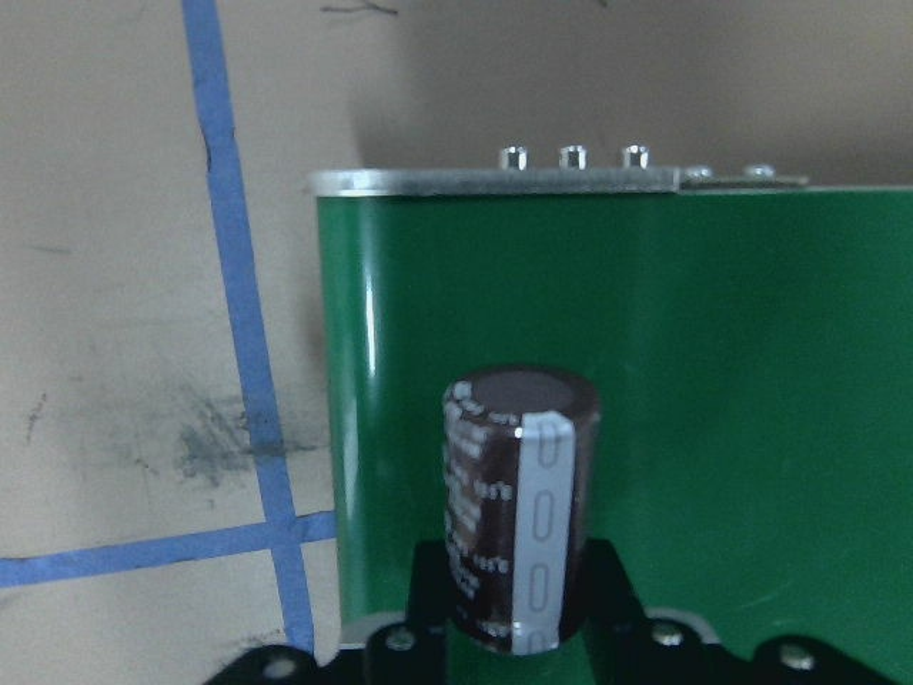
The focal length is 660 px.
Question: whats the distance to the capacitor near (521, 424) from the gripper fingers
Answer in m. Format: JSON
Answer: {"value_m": 0.058}

